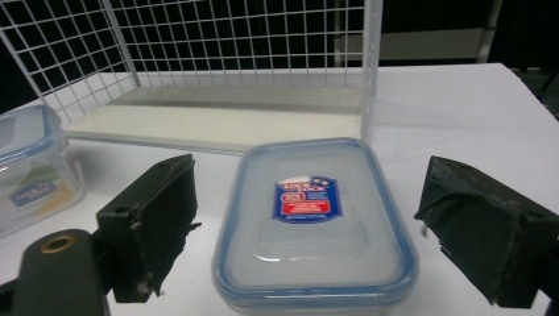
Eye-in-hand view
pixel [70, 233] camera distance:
6.3 cm
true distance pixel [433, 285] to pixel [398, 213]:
5.6 cm
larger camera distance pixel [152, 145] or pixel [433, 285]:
pixel [152, 145]
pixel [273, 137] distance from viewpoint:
29.6 cm
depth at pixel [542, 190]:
21.4 cm
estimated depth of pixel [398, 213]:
14.8 cm
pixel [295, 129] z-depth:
30.4 cm
